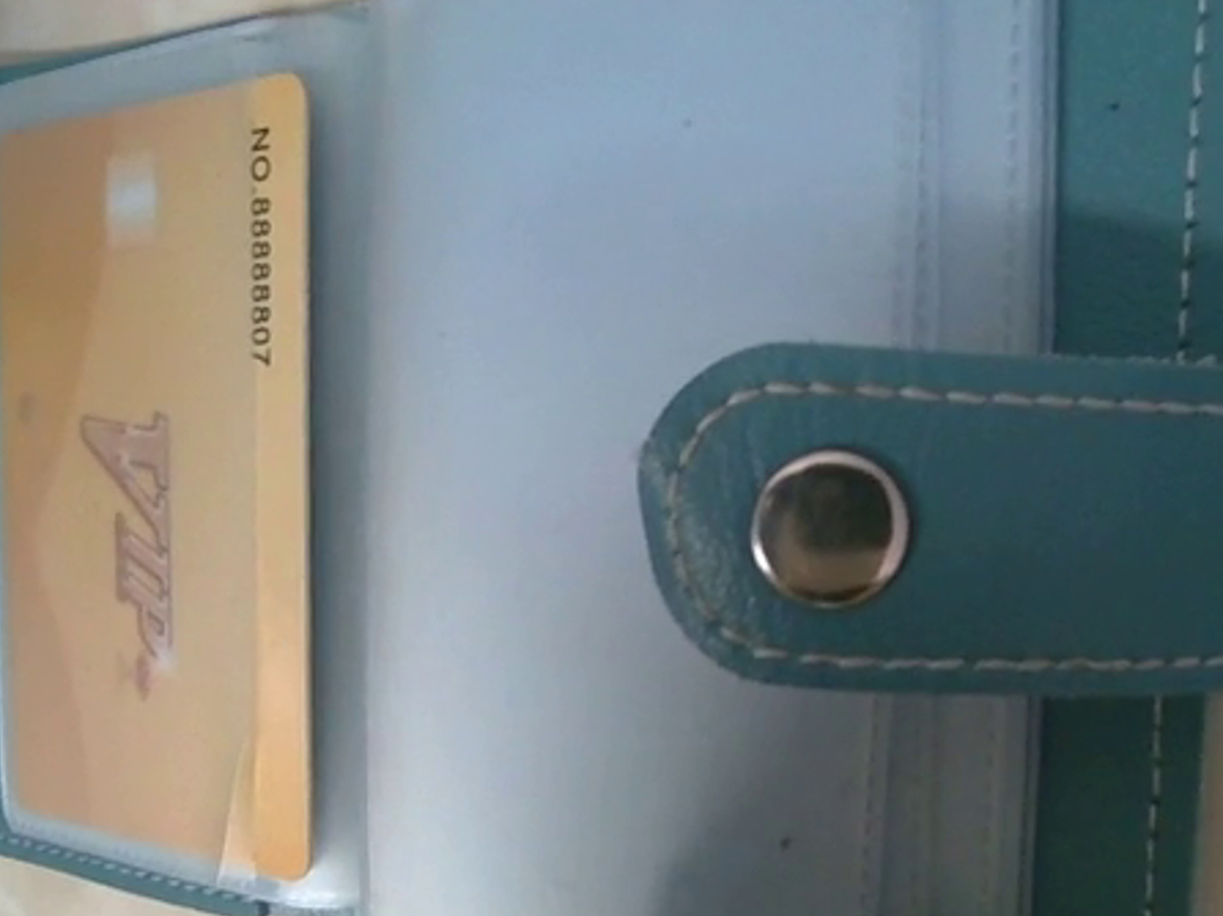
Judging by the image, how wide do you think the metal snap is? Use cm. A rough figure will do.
1

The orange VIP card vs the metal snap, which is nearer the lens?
metal snap

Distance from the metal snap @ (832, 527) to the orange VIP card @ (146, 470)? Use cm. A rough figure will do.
9

